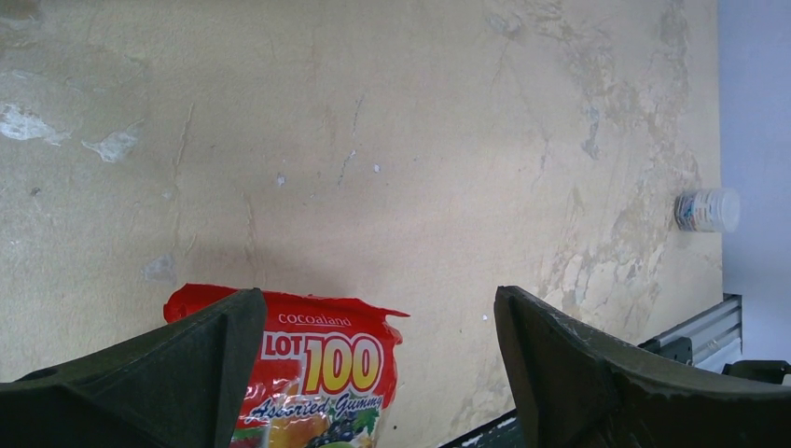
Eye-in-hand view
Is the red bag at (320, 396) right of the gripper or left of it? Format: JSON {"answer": "left"}
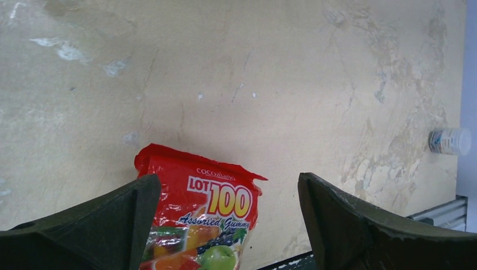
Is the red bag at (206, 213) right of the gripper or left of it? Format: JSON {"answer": "left"}
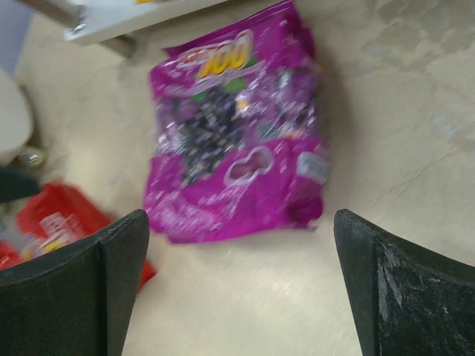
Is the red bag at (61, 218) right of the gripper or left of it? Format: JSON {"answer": "left"}
